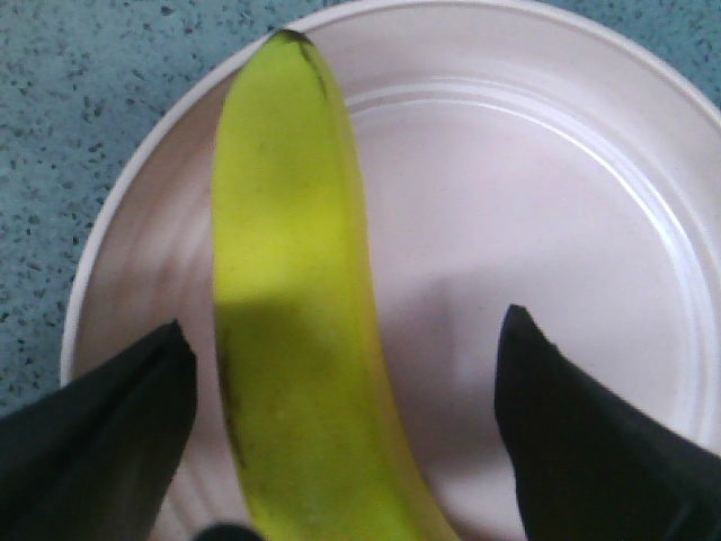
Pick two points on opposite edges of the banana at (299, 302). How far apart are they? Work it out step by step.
True size ≈ 3.6 cm
Opposite edges: (216, 324), (371, 284)
Apparent size = sqrt((371 - 216)^2 + (324 - 284)^2) = 160 px
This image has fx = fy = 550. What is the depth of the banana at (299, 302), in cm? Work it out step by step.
Distance from the camera = focal length * true size / apparent size = 550 * 3.6 / 160 = 12.4 cm
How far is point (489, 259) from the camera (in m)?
0.167
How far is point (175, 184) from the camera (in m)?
0.142
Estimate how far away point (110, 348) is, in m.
0.136
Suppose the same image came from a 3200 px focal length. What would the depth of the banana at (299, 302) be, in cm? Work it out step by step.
Distance from the camera = focal length * true size / apparent size = 3200 * 3.6 / 160 = 72.0 cm
